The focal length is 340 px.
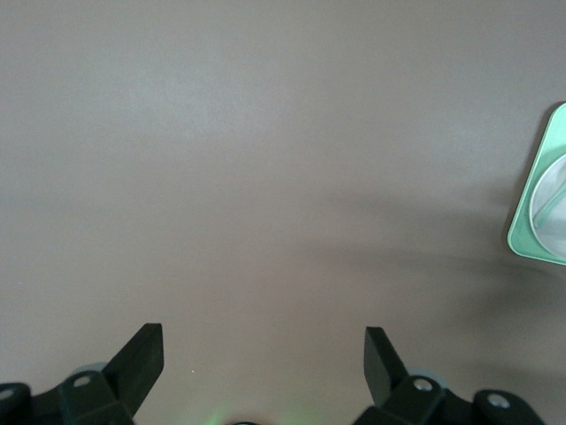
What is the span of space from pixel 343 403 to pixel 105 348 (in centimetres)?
48.2

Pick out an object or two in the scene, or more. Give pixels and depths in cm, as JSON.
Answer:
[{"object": "tray", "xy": [523, 237], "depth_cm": 59.6}]

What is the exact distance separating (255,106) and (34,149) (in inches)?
15.66

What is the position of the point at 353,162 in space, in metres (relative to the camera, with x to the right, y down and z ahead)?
(0.115, -0.092, 0.585)

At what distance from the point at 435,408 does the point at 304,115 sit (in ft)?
1.728

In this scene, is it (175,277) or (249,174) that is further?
(175,277)

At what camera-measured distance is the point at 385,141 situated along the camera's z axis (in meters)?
0.577

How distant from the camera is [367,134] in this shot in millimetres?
576

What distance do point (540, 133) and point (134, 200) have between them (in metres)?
0.705

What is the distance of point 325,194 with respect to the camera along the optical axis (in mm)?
597

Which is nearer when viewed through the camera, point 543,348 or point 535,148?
point 535,148

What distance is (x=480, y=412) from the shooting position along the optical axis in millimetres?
94

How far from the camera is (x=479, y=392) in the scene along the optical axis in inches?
4.00

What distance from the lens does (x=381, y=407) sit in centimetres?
8.9

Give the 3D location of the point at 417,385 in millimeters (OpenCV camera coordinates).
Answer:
(41, 52, 105)

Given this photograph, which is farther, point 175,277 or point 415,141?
point 175,277

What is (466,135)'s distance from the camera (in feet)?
1.875

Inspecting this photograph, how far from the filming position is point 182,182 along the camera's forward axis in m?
0.601
